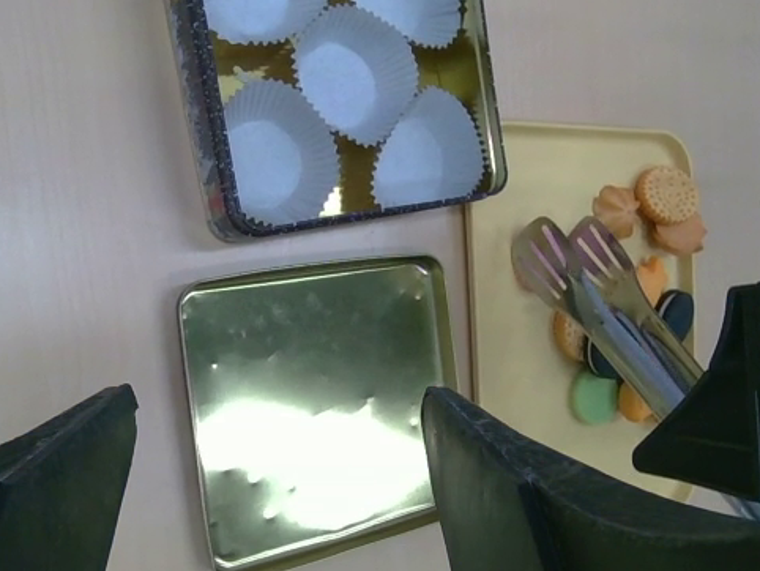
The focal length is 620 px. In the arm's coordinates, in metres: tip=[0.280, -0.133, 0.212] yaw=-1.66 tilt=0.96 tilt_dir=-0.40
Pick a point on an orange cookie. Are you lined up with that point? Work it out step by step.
Orange cookie: at (667, 194)
Going straight down, the gripper lands at: (145, 362)
Gap right in the picture ≈ 0.390 m
Gap up in the picture ≈ 0.118 m
Picture right, in the arm's axes = (cos(yaw), sin(yaw)) = (cos(-1.66), sin(-1.66)) = (-0.089, -0.996)
Picture up, in the arm's axes = (-sin(yaw), cos(yaw)) = (0.996, -0.089)
Move = gap right × picture right + gap up × picture up = 0.390 × (-0.089, -0.996) + 0.118 × (0.996, -0.089) = (0.083, -0.399) m
New position = tip + move = (0.280, -0.133) + (0.083, -0.399) = (0.363, -0.532) m
Length of the move = √(0.083² + (-0.399)²) = 0.408 m
Lined up (within 0.02 m)? 0.408 ≥ 0.02, so no
